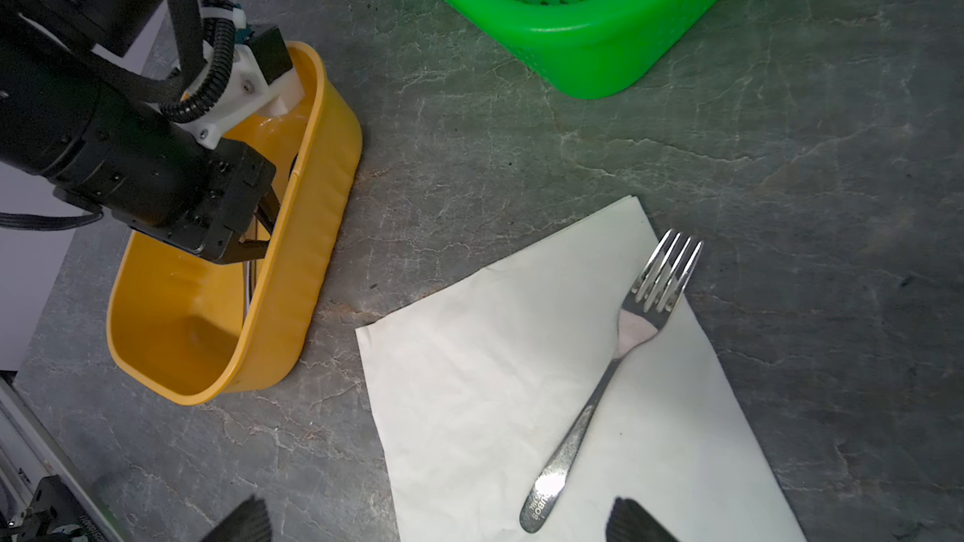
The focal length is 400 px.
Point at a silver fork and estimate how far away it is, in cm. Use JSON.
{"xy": [656, 290], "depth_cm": 21.0}
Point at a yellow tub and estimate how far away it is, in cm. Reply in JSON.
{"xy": [186, 344], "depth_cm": 33.9}
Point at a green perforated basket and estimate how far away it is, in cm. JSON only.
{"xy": [589, 17], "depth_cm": 15.5}
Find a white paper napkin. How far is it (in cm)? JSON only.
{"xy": [484, 362], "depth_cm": 24.1}
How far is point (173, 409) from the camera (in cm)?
35.5
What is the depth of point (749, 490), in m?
0.179
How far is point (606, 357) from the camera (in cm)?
21.3
